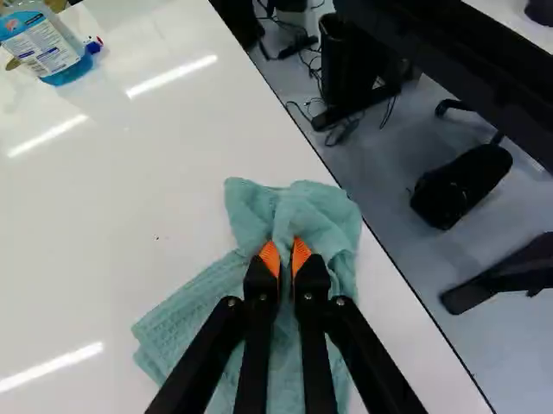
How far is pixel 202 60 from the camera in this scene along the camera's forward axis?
1.202ft

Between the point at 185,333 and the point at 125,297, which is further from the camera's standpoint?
the point at 125,297

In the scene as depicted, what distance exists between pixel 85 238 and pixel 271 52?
190.9 centimetres

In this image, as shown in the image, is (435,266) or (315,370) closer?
(315,370)

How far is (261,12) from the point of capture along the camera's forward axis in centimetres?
176.7

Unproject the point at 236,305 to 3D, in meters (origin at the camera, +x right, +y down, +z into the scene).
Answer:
(-0.029, 0.054, 0.123)

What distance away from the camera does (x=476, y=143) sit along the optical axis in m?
1.096

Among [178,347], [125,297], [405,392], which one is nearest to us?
[405,392]

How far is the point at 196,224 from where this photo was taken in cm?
24.2

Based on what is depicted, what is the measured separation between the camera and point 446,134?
114.2 centimetres

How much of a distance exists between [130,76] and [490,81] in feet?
2.274

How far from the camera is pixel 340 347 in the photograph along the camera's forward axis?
11.8 cm

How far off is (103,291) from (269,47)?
2.037 metres

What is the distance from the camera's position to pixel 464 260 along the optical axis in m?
0.891

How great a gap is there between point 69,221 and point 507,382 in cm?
135.4

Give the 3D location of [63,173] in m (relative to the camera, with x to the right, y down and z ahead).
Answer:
(-0.333, -0.063, 0.301)

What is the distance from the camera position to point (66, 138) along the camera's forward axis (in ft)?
1.089

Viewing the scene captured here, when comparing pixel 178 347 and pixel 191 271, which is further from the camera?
pixel 191 271

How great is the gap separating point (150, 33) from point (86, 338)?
1.895 ft

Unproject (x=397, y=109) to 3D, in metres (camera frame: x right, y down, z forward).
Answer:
(0.686, -0.648, 1.250)

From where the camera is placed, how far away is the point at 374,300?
18.9 centimetres

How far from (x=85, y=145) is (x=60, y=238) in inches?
6.13

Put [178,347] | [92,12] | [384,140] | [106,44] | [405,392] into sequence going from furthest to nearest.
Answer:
[384,140]
[92,12]
[106,44]
[178,347]
[405,392]
